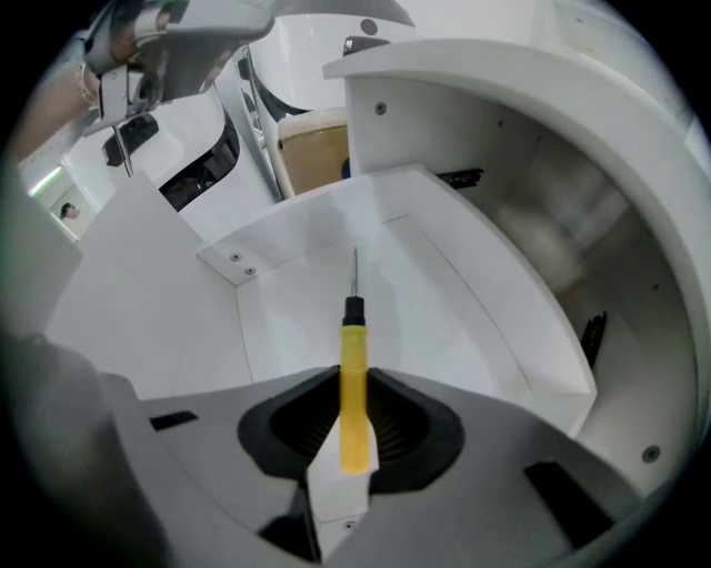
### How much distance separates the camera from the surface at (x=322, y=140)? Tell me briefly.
Its depth is about 0.209 meters.

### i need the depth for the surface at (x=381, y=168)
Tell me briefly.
0.180 meters.

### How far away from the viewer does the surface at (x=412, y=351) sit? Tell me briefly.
Maybe 0.159 meters.

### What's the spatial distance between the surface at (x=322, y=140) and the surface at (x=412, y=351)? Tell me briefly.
About 0.318 meters apart.

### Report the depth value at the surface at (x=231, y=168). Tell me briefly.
It's about 0.377 meters away.

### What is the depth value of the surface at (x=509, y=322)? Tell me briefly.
It's about 0.139 meters away.

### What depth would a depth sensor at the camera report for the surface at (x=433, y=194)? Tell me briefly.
Somewhere near 0.172 meters.

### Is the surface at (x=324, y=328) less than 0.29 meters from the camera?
Yes

